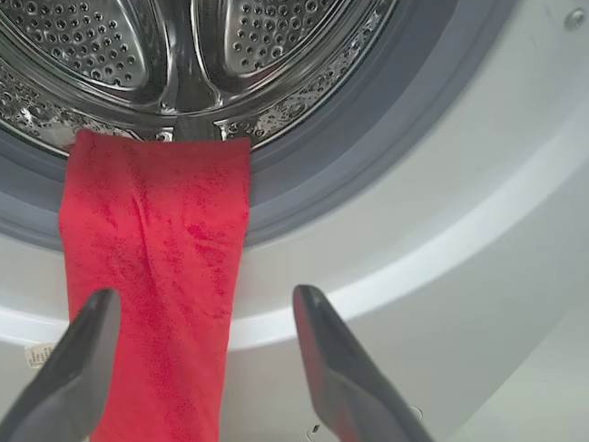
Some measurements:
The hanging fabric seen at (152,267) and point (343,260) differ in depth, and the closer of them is the hanging fabric seen at (152,267).
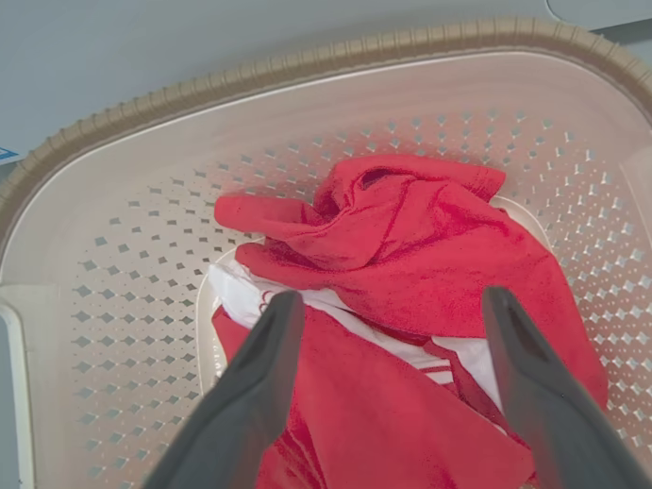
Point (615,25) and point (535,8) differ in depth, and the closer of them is point (535,8).
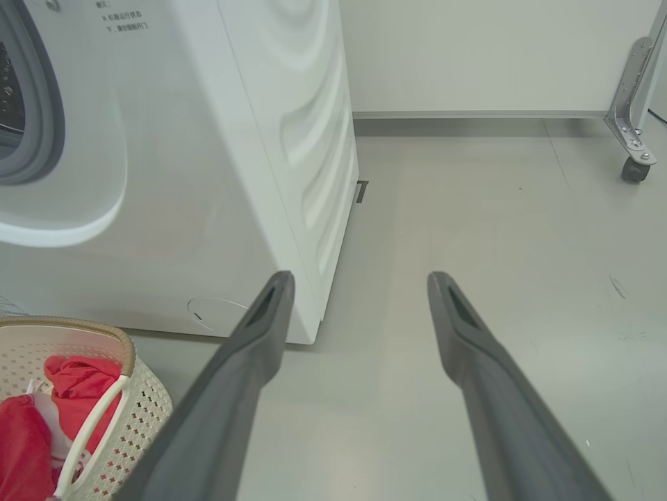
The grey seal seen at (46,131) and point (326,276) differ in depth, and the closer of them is the grey seal seen at (46,131).
